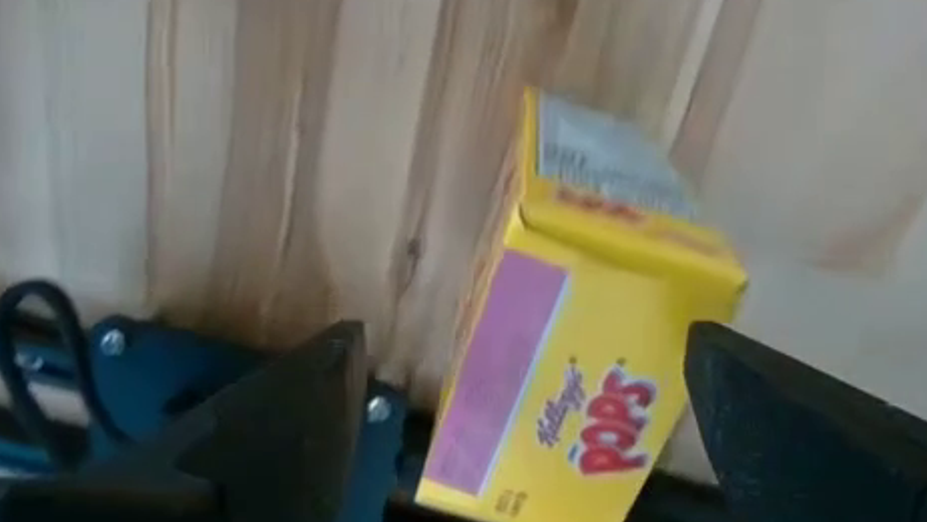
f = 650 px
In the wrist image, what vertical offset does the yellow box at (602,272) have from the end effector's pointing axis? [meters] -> up by 0.011 meters
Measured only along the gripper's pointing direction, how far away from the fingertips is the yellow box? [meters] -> 0.010 meters
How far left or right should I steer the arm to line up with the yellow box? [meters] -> right by 0.012 meters
